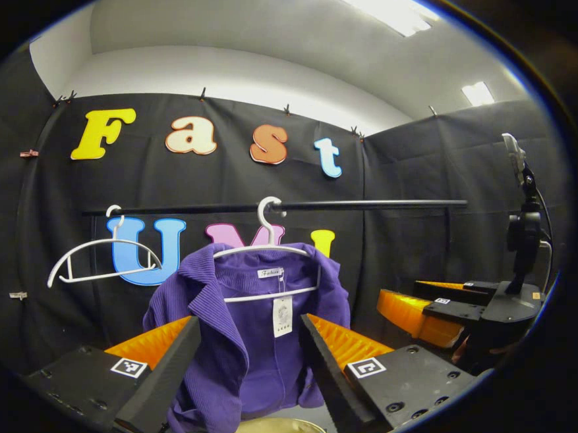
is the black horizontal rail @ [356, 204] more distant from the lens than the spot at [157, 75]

no

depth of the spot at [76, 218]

0.516 m

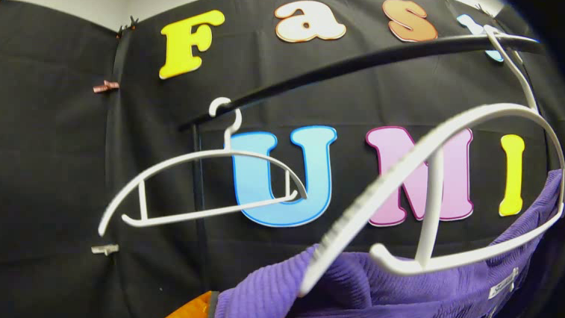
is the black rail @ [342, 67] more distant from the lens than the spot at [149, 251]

no

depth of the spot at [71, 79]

0.595 m

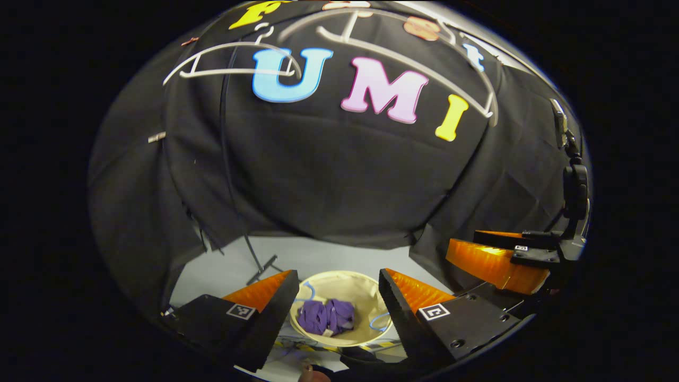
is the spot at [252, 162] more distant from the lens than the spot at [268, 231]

no

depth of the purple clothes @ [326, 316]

0.594 m

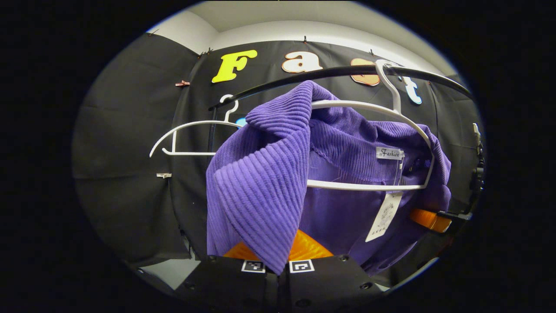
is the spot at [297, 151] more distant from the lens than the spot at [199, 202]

no

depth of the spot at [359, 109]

0.561 m

